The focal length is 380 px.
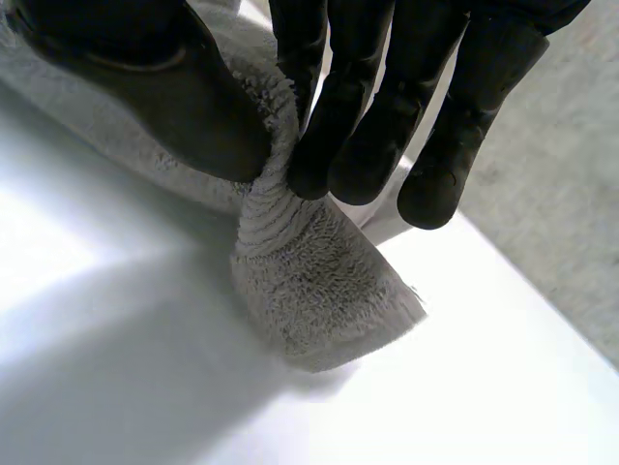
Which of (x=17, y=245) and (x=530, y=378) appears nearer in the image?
(x=17, y=245)

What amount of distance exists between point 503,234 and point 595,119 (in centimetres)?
19.5

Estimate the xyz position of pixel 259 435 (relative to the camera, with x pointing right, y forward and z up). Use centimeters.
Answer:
(-2.0, 16.3, -8.9)

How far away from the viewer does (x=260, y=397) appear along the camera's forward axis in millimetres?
177

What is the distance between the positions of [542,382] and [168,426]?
34.5 centimetres

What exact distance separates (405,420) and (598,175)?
1.600 feet

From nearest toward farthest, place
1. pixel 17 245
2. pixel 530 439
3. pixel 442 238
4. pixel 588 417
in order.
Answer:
pixel 17 245 → pixel 530 439 → pixel 588 417 → pixel 442 238

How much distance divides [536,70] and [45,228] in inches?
24.01

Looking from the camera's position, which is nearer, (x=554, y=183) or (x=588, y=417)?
(x=588, y=417)

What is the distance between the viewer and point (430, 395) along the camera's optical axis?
0.24m

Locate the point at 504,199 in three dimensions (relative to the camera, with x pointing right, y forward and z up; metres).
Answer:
(0.305, 0.582, 0.046)

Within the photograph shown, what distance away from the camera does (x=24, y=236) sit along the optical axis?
0.17 meters

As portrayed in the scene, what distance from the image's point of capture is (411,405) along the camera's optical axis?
0.23 metres

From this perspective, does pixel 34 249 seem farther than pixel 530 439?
No

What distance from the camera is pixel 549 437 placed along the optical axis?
0.950 feet

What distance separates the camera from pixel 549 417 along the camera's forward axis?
0.31 m

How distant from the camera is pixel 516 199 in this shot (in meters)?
0.57

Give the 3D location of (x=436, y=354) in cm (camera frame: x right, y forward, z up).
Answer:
(9.5, 27.7, -9.1)

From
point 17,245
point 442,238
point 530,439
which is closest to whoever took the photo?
point 17,245

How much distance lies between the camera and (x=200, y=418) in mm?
155

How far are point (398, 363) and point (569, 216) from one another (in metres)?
0.45

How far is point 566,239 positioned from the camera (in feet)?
1.80

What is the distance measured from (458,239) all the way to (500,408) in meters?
0.28
